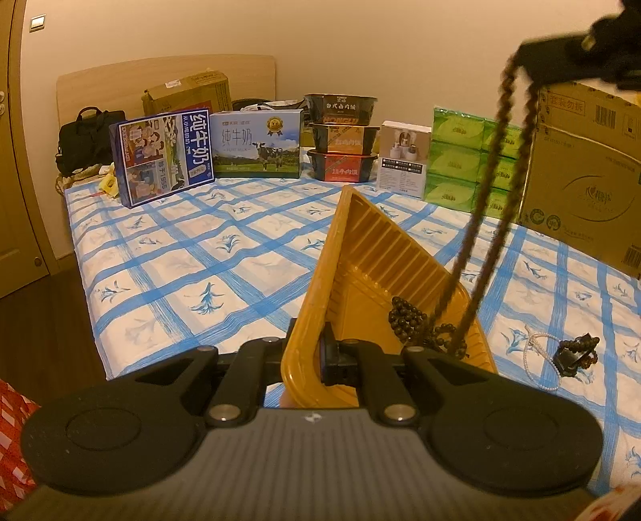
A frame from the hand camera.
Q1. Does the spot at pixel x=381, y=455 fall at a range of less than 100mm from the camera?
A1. Yes

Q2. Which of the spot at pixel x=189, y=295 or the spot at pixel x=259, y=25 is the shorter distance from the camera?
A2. The spot at pixel x=189, y=295

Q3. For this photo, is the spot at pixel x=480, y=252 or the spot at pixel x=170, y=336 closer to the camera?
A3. The spot at pixel x=170, y=336

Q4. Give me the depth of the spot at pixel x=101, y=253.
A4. About 464mm

